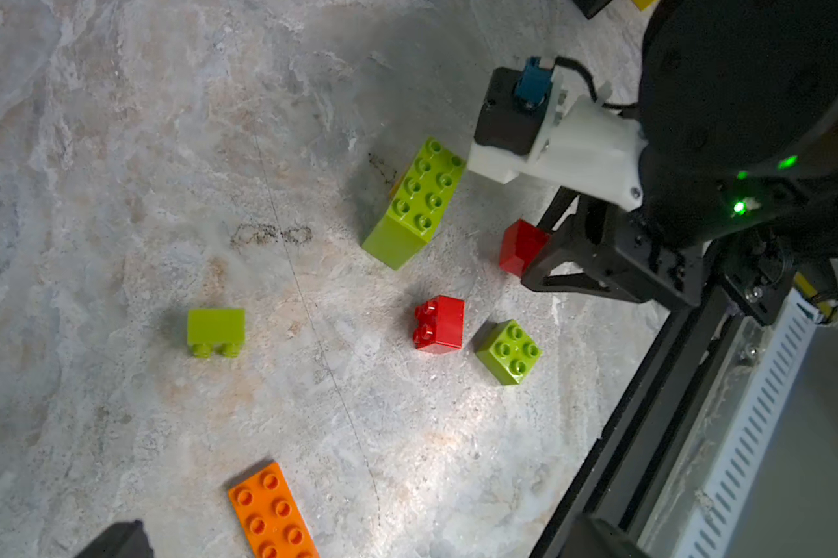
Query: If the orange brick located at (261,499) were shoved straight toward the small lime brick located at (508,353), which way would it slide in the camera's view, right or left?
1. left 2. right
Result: 2
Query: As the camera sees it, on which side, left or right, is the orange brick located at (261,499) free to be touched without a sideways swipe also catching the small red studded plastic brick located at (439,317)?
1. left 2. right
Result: 1
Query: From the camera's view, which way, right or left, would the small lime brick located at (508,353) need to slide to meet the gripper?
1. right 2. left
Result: 2
